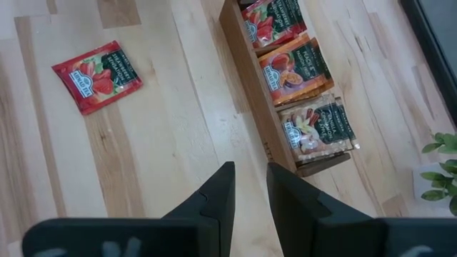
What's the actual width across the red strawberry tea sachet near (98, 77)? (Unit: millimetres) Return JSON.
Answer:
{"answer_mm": 73}
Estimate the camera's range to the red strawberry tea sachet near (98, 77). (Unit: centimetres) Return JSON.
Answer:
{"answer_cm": 26.6}
